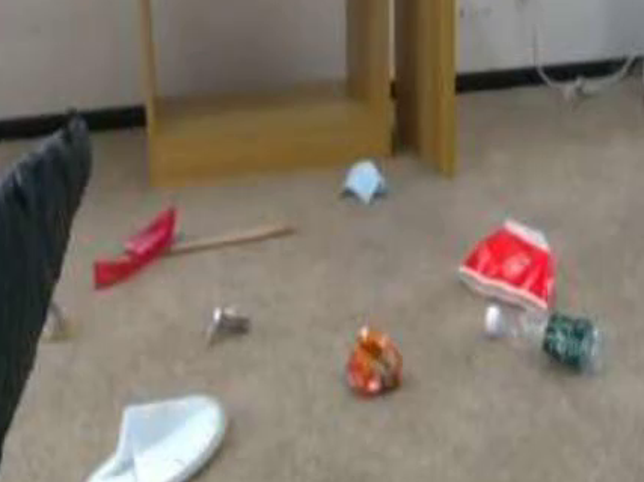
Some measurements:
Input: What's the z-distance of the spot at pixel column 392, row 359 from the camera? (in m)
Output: approx. 1.01 m
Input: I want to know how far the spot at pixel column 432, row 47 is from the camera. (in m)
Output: approx. 1.67 m
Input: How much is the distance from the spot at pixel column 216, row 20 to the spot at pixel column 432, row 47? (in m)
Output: approx. 0.74 m
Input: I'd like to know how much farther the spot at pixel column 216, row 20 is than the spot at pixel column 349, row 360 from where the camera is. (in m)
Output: approx. 1.07 m
